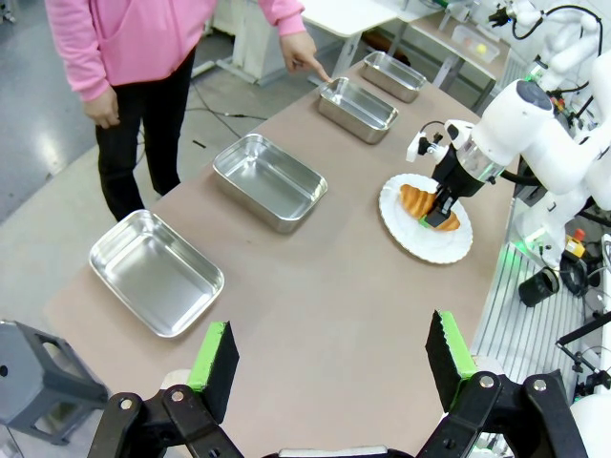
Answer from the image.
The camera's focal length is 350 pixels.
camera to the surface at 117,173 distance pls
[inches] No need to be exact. That's 43 in.
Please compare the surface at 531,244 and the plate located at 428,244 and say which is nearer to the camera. The plate located at 428,244 is nearer.
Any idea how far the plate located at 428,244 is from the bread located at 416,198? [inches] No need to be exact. Roughly 4 in in a straight line.
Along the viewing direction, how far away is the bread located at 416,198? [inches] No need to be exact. Somewhere near 27 in.
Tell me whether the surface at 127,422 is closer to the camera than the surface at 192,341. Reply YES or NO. YES
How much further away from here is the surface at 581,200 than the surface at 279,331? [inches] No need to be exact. The surface at 581,200 is farther by 10 in.
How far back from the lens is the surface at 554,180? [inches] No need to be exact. That's 19 in.
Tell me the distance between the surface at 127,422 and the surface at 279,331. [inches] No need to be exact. That's roughly 17 in.
